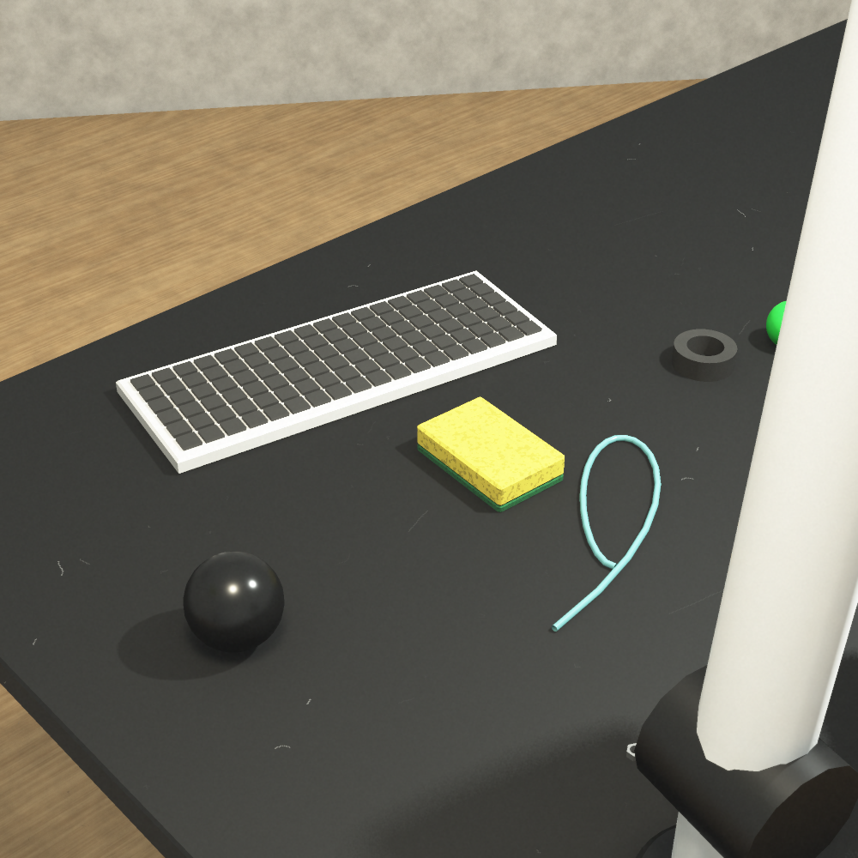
farther of the ball @ (233, 601) and the surface at (396, 340) - The surface at (396, 340)
the keyboard @ (329, 369) distance from viewpoint - 121 centimetres
3D distance between the surface at (396, 340) and the ball @ (233, 601) - 39 centimetres
